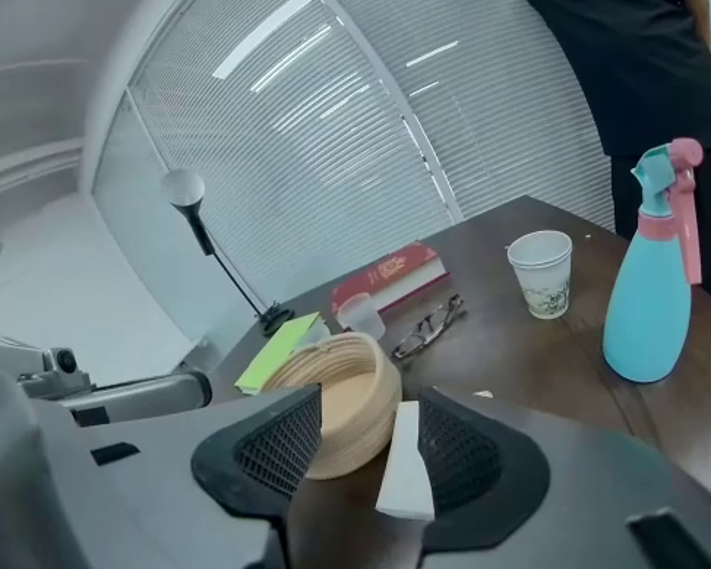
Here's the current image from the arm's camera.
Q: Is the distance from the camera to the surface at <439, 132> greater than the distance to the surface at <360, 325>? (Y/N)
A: Y
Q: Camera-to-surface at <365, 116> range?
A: around 640 mm
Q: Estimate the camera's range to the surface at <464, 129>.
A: around 588 mm
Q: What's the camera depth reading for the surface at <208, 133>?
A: around 764 mm
